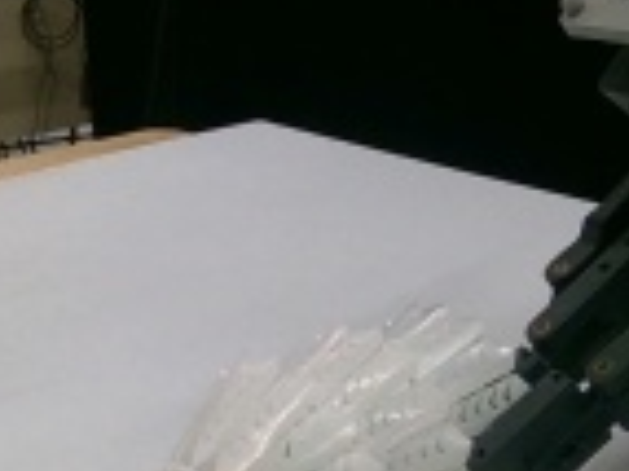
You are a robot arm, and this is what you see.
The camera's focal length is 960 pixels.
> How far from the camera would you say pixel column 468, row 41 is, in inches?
52.7 inches
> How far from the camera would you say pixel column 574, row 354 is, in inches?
10.4 inches
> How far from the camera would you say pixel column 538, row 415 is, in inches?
9.3 inches
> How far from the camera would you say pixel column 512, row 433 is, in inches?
9.3 inches
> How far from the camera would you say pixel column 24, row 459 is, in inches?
11.2 inches
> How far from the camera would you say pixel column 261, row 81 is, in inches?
65.3 inches
